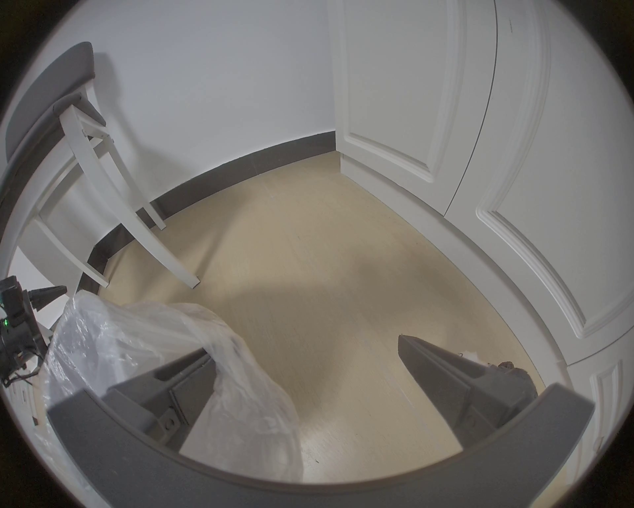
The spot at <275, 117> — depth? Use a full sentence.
The distance between the lens and the spot at <275, 117> is 52.0 cm.
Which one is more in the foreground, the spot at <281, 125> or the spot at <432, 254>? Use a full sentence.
Of the spot at <281, 125> and the spot at <432, 254>, the camera is closer to the spot at <432, 254>.
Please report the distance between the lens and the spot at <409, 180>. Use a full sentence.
The spot at <409, 180> has a depth from the camera of 32.7 cm.
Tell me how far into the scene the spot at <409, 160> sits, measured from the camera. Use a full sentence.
Along the camera's viewing axis, the spot at <409, 160> is 30.3 cm out.
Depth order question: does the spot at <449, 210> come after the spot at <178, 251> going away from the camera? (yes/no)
No.
